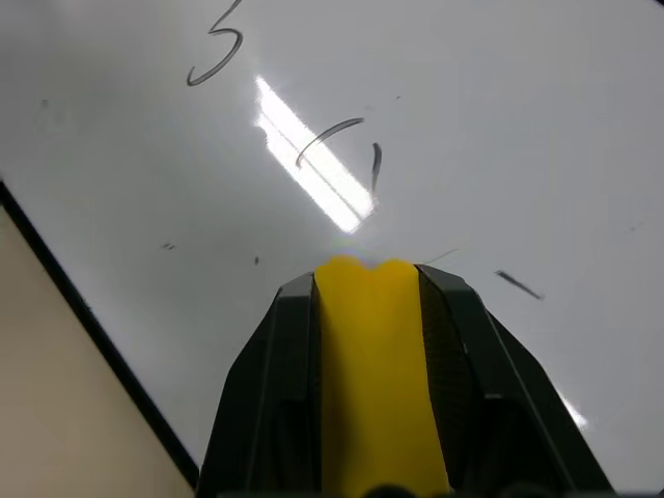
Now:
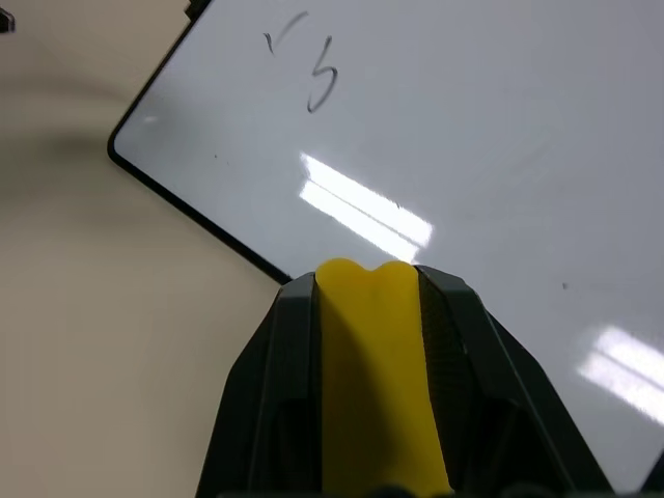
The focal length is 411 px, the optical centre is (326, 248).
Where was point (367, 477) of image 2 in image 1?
moved
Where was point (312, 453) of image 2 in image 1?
on the gripper
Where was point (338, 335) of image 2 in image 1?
moved
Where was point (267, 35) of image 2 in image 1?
out of view
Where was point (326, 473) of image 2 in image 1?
on the gripper
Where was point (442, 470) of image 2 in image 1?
on the gripper
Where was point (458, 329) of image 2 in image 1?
on the gripper
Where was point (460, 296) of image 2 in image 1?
on the gripper
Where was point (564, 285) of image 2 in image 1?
hidden
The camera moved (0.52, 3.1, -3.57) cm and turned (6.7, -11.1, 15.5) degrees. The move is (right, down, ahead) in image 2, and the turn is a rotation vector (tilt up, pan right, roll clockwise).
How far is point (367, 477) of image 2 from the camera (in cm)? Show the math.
Same point in image 1: it moved, so can't triangulate
Depth ≈ 8.1 cm
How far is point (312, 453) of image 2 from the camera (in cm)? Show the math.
Same point in image 1: it moves with the camera, so can't triangulate
Depth ≈ 6.3 cm
